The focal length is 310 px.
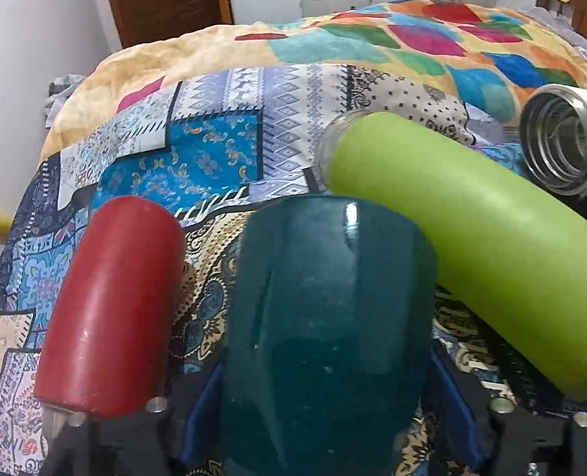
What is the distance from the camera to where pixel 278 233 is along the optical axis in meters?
0.083

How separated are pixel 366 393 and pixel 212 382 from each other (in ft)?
0.154

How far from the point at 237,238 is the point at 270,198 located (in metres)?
0.039

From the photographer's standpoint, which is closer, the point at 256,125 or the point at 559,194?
the point at 559,194

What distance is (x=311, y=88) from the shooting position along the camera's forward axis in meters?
0.352

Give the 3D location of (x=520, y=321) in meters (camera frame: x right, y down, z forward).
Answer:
(0.081, 0.029, 0.084)

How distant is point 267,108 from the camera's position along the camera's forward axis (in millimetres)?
341

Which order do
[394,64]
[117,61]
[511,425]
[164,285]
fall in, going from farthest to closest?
1. [117,61]
2. [394,64]
3. [164,285]
4. [511,425]

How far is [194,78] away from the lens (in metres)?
0.367

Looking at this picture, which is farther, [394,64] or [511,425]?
[394,64]

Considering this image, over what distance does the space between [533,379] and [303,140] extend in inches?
12.79

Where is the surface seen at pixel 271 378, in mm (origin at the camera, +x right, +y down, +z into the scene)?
(-6, 34, 69)

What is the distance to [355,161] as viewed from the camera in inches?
5.41

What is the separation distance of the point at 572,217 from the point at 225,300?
161 mm

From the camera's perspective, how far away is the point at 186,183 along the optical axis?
0.341 m

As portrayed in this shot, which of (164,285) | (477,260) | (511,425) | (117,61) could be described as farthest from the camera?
(117,61)

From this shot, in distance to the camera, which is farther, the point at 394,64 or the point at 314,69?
the point at 394,64

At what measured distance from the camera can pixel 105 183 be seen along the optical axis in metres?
0.348

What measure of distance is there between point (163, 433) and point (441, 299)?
12.5 centimetres

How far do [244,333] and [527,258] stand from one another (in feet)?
0.312

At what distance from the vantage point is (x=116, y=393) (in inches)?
3.33

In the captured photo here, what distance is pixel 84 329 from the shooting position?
92mm

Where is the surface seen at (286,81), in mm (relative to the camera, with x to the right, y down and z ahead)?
(-13, -196, 348)
